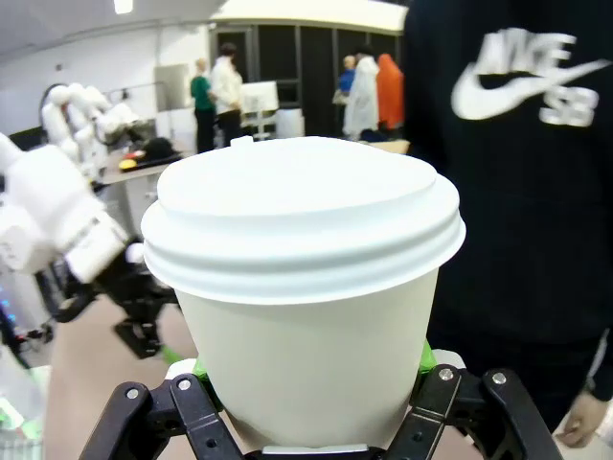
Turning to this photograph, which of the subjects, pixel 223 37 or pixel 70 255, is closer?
pixel 70 255

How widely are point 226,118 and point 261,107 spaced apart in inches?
41.57

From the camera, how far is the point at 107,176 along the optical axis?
185.8 cm

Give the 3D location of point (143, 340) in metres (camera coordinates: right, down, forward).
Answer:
(-0.210, 0.133, 0.404)

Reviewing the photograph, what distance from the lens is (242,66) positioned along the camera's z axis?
18.557 ft

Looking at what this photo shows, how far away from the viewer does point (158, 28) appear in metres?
4.801

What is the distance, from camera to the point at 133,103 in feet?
16.847

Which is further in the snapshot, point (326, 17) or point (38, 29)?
point (326, 17)

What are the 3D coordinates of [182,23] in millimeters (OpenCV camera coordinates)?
(-2128, -3681, 4950)

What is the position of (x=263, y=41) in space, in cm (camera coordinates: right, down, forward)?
(-76.4, -354.1, 560.7)

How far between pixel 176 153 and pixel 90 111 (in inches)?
25.49

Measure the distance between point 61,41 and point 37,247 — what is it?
618.9 centimetres

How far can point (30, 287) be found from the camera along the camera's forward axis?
1.790 m

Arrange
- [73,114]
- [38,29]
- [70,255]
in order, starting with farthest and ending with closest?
[38,29]
[73,114]
[70,255]

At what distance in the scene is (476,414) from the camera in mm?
92

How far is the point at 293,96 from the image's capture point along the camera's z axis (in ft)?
20.451

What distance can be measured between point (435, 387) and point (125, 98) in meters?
6.302

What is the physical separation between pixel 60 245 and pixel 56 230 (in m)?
0.020

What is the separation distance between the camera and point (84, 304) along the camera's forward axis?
364mm

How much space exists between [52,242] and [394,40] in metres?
7.827

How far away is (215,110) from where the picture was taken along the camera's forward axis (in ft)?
12.941

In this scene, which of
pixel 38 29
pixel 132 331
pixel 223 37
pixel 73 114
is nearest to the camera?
pixel 132 331

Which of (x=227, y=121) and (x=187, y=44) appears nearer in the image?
(x=227, y=121)
